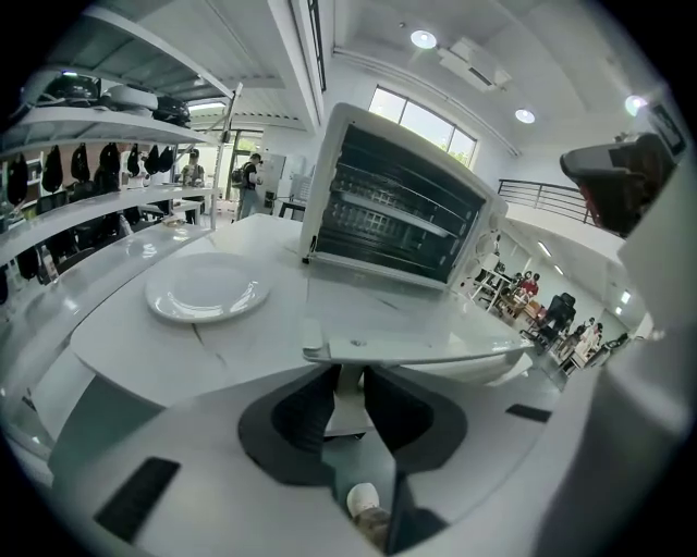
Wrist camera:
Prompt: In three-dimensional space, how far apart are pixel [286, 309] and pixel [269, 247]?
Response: It's about 205 millimeters.

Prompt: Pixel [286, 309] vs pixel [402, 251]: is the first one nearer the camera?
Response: Yep

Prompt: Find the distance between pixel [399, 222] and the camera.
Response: It's about 306 millimeters away.

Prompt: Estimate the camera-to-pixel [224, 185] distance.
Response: Roughly 3895 millimeters from the viewpoint.

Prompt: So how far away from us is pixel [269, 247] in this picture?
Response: 326 millimeters or so.

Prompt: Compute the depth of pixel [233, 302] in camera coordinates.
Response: Maybe 152 millimeters.

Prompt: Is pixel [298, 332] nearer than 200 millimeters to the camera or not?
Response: Yep

